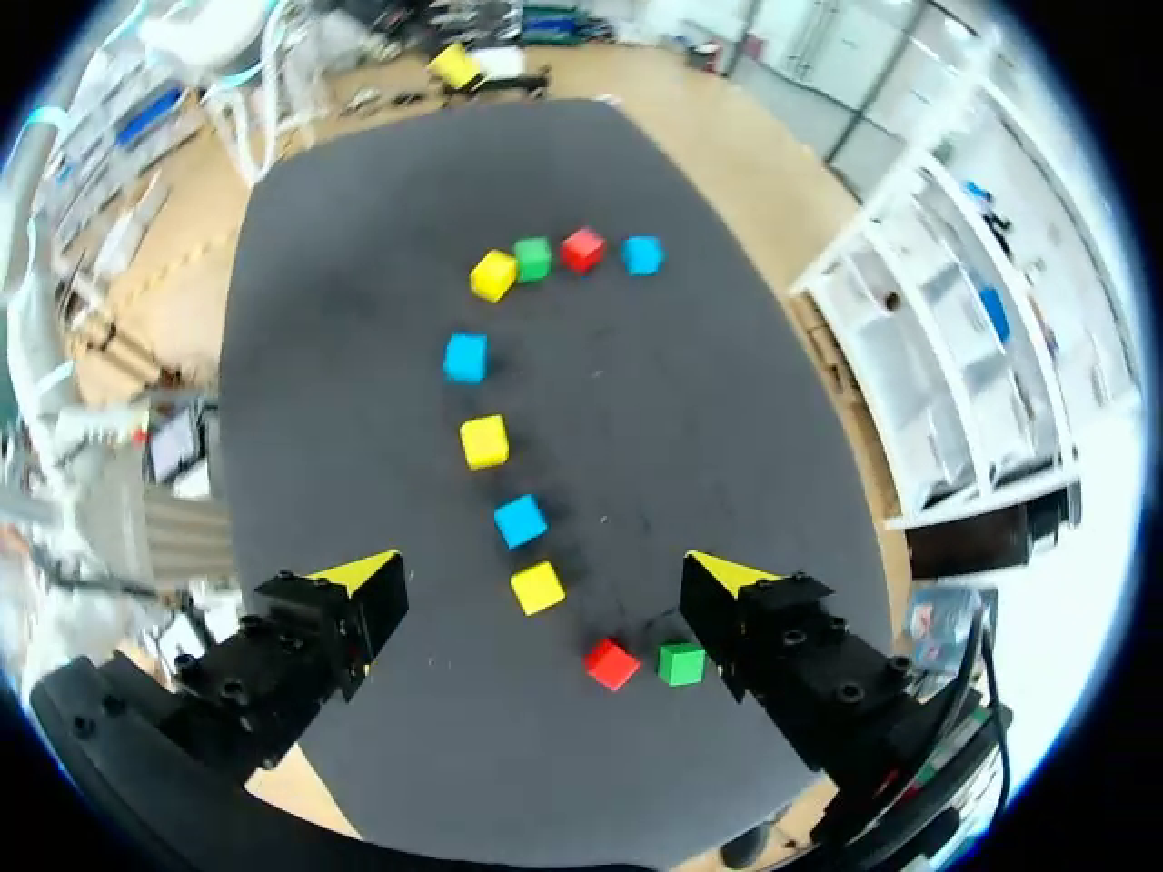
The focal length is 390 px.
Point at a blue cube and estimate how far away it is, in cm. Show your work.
Location: (466, 355)
Edge pixels: (465, 335), (465, 382)
Apparent size = 382 − 335 = 47 px
Actual size ≈ 4.0 cm
Distance from the camera = focal length × actual size ÷ apparent size = 390 × 4.0 ÷ 47 = 33.2 cm
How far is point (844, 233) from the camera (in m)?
1.054
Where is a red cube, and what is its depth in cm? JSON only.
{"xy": [611, 667], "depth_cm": 24.8}
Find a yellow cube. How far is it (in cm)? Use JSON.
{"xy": [491, 280], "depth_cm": 34.3}
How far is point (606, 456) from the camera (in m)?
0.330
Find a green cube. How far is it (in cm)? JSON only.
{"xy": [684, 658], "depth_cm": 25.5}
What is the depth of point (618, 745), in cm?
24.9
